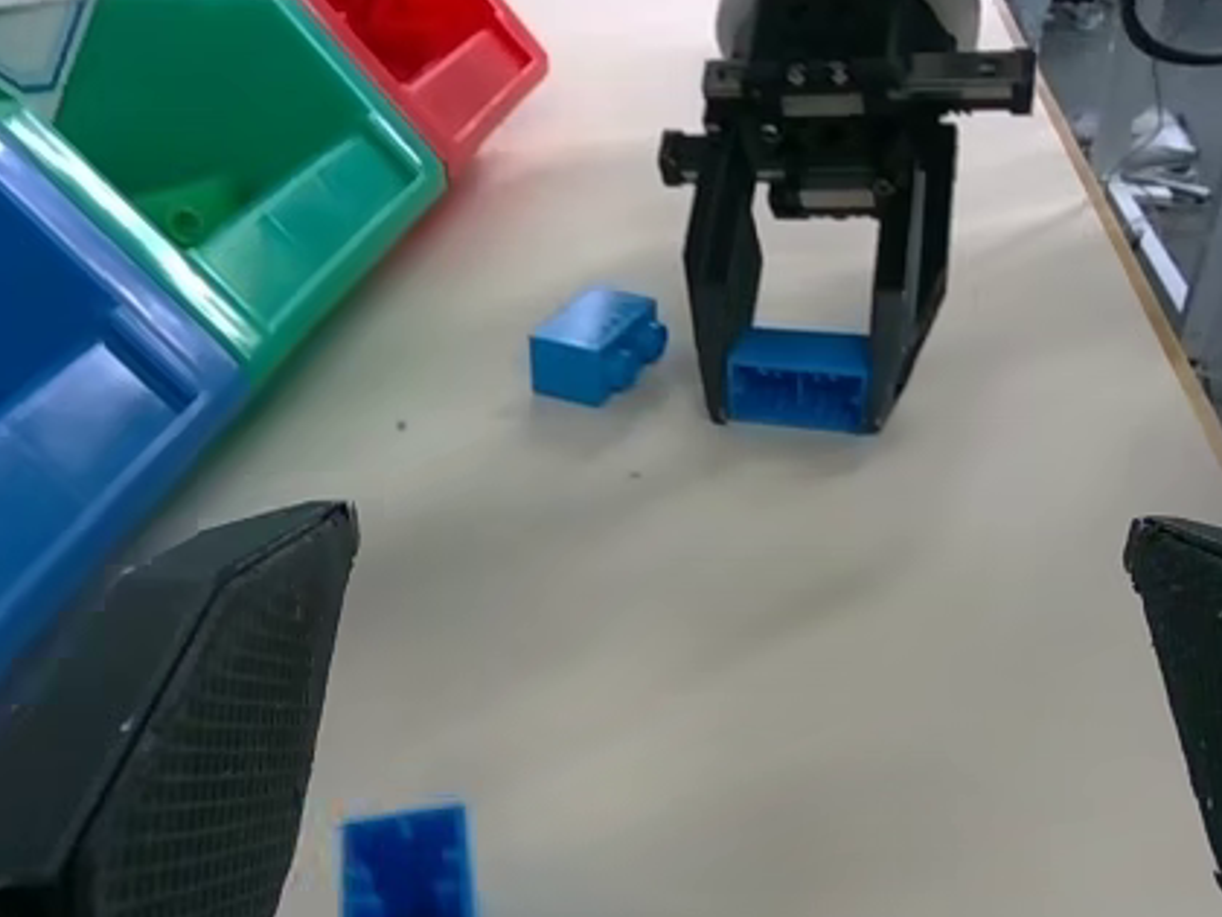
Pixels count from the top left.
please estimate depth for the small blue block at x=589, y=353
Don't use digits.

Twenty-eight centimetres.

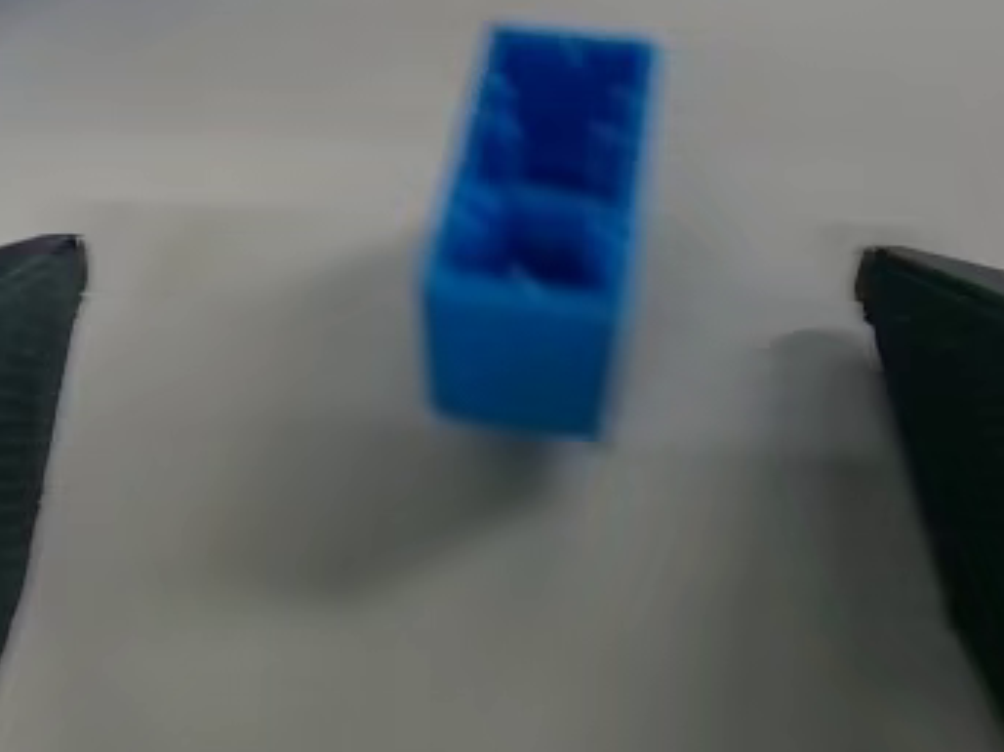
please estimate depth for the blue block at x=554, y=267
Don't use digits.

Ten centimetres.

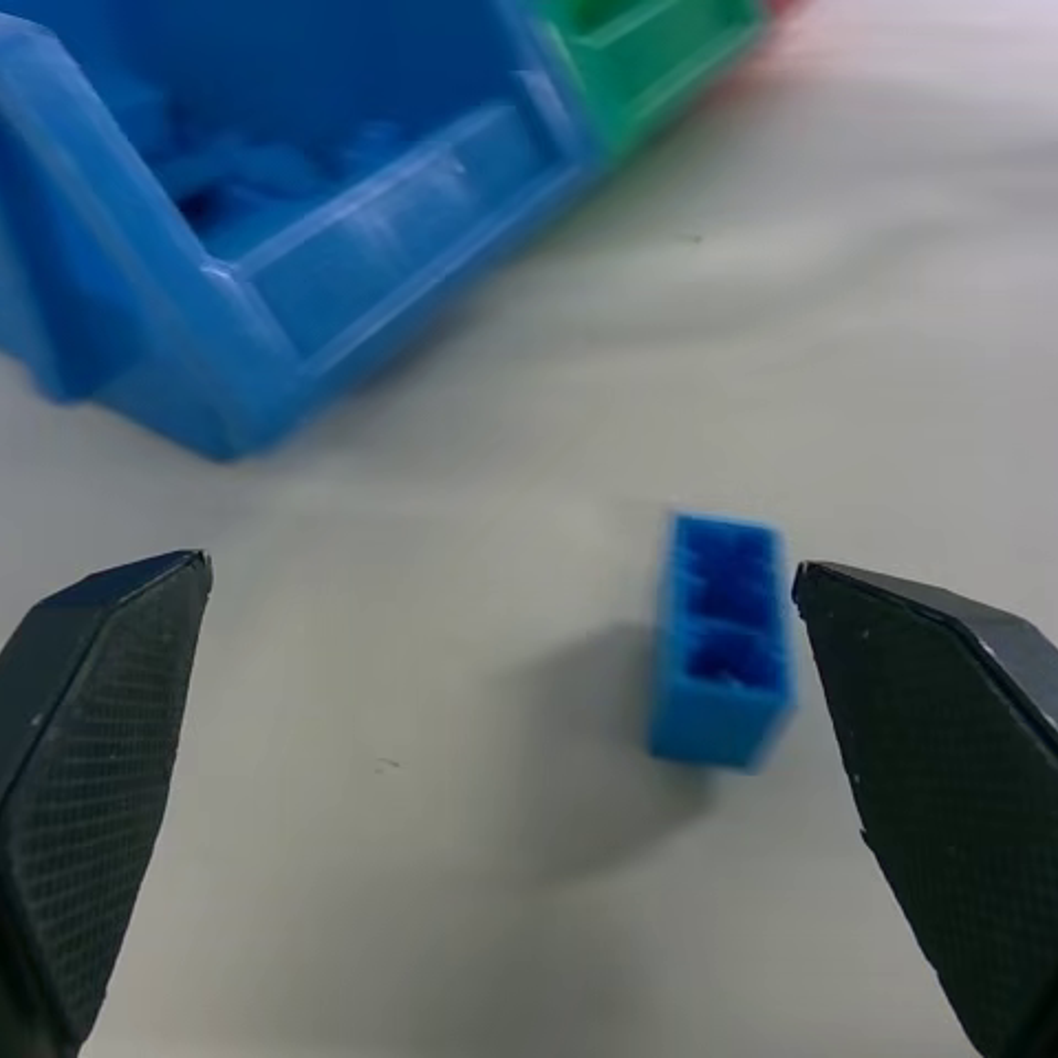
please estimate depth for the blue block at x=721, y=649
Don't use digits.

Twelve centimetres.

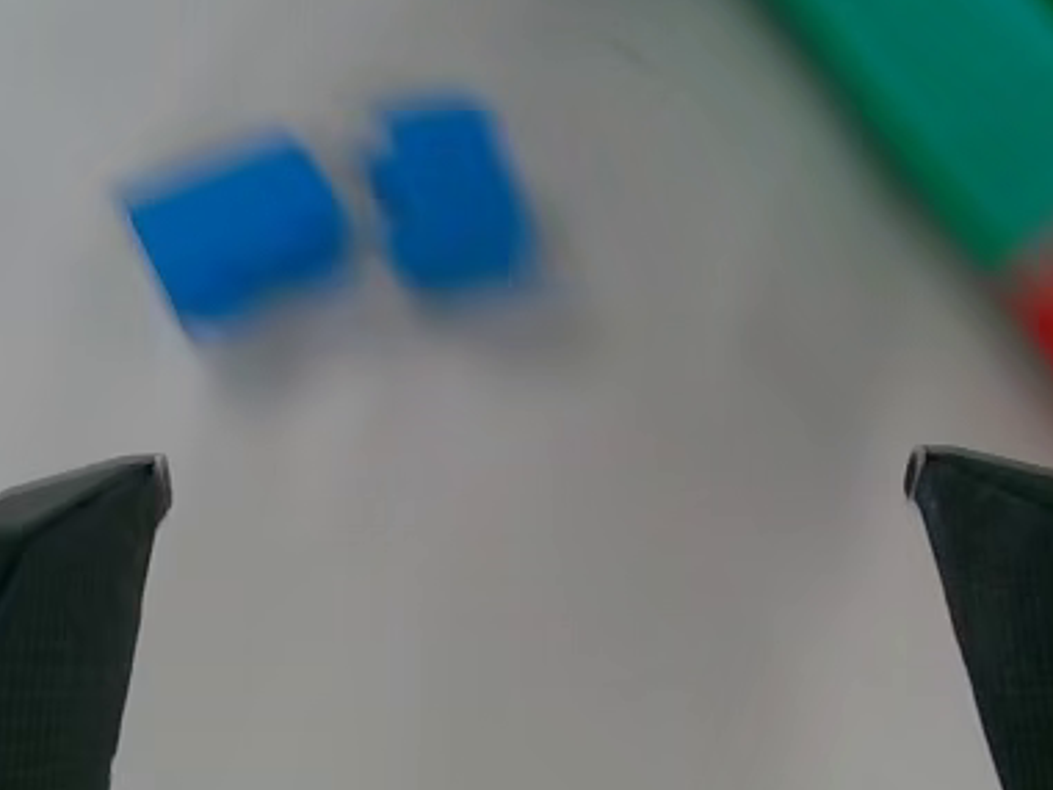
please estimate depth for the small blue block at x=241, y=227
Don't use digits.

Nineteen centimetres.

